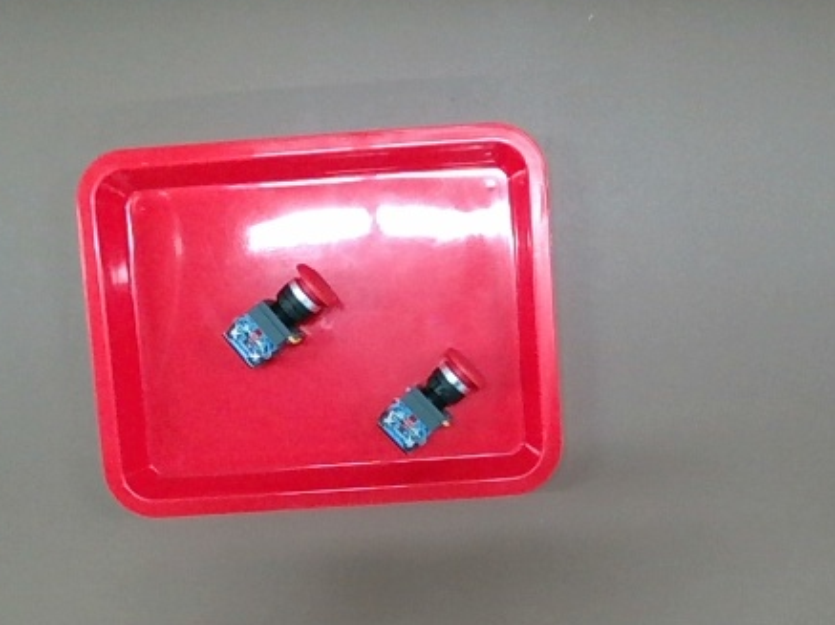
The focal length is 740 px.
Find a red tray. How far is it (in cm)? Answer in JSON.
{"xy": [423, 224], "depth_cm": 54.4}
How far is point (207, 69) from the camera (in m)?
0.536
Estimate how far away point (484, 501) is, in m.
0.564
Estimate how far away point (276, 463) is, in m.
0.560
